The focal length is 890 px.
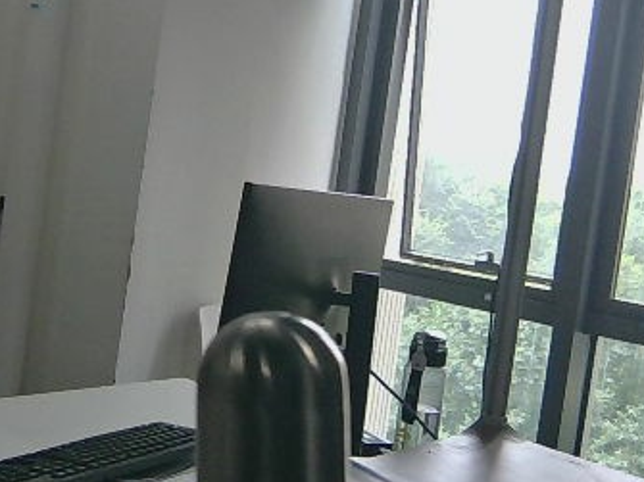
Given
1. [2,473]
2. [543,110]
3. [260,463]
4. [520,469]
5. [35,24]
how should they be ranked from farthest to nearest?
[35,24] > [543,110] > [520,469] > [2,473] > [260,463]

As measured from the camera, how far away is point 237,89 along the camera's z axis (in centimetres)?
278.9

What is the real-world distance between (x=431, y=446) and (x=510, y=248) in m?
0.34

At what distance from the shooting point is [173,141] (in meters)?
2.59

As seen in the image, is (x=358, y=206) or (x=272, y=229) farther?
(x=358, y=206)

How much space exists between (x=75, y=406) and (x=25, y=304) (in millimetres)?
1166

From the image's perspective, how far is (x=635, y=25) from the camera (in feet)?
9.19

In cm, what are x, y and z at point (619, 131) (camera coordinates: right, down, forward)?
(89.4, -33.5, 282.9)

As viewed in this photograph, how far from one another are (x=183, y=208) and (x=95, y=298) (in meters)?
0.38

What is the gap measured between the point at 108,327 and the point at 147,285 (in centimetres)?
16.5

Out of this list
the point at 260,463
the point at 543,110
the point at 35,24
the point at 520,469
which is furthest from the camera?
the point at 35,24

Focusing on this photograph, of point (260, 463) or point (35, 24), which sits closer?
point (260, 463)

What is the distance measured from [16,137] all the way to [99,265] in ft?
1.58

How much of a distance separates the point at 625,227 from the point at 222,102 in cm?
129.0

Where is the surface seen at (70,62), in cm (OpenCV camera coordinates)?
(-76.1, -54.2, 262.6)

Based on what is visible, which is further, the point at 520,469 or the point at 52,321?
the point at 52,321

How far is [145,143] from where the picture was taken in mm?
2487

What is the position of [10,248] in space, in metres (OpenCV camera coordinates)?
(-0.946, 0.026, 2.639)

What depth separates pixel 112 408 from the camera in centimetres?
162.4

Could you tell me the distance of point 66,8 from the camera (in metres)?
2.61

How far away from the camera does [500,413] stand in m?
1.47

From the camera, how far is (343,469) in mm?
132

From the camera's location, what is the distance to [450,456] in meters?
1.32
